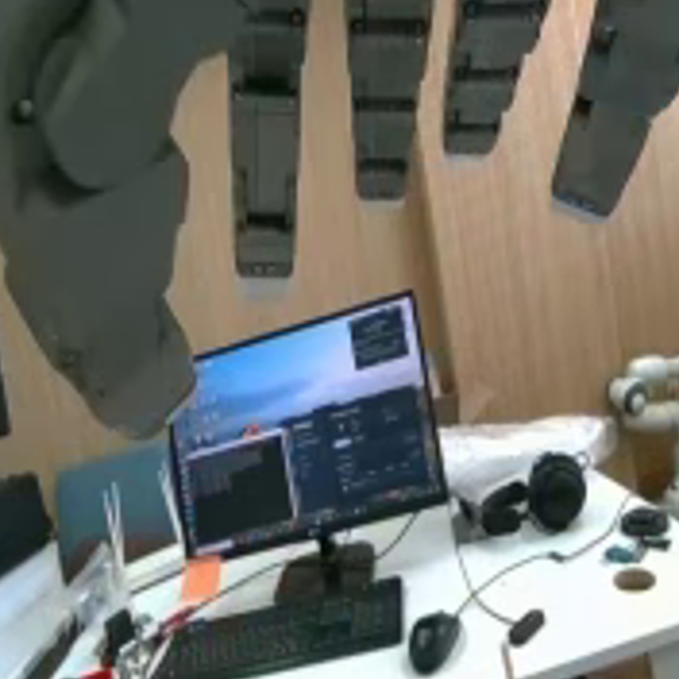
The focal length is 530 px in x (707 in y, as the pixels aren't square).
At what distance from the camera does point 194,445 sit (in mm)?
1100

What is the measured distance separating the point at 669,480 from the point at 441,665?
2.608 meters

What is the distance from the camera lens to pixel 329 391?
1064 mm

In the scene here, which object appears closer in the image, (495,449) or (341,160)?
(495,449)

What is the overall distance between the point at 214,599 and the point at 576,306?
2.144 metres

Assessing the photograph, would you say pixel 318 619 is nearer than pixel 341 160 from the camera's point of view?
Yes

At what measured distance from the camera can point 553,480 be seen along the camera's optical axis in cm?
99.1

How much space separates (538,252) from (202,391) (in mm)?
1992

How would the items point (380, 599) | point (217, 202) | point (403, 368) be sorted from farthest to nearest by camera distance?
point (217, 202)
point (403, 368)
point (380, 599)

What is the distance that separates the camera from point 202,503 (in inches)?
42.86

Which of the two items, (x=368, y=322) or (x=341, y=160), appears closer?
(x=368, y=322)

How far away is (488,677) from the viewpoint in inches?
27.61

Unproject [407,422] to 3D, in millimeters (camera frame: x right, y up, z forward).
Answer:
(133, -123, 1037)

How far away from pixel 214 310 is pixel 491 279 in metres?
1.424

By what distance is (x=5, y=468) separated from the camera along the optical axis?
9.076 ft

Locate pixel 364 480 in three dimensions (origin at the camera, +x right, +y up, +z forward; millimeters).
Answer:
(50, -210, 1042)

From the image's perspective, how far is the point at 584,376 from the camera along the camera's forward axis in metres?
2.608

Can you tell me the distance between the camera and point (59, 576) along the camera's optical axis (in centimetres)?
128.3

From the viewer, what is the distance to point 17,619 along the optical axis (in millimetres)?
1134

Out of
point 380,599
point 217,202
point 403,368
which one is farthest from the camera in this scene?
point 217,202

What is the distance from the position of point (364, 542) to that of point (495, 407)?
1609mm

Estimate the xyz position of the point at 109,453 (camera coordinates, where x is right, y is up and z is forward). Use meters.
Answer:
(-1.182, -0.443, 2.751)

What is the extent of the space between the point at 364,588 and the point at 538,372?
1.881 m
